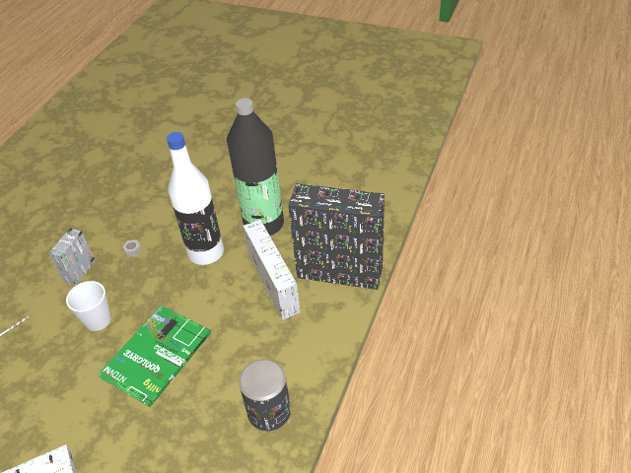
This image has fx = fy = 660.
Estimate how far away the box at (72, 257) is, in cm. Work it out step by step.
Real size ≈ 9.4 cm
Edge pixels: (62, 236), (82, 276)
Size in the image = √((82 - 62)² + (276 - 236)²) = 45 px
Depth = focal length × real size / size in the image = 660 × 9.4 / 45 = 137.9 cm
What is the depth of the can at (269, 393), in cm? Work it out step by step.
Real size ≈ 7.0 cm
Edge pixels: (243, 399), (287, 390)
Size in the image = √((287 - 243)² + (399 - 390)²) = 45 px
Depth = focal length × real size / size in the image = 660 × 7.0 / 45 = 102.7 cm
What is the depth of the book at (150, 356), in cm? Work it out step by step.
Real size ≈ 17.1 cm
Edge pixels: (123, 391), (183, 318)
Size in the image = √((183 - 123)² + (391 - 318)²) = 94 px
Depth = focal length × real size / size in the image = 660 × 17.1 / 94 = 120.1 cm
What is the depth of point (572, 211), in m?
2.62
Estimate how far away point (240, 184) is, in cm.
129.2
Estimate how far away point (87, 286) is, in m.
1.24
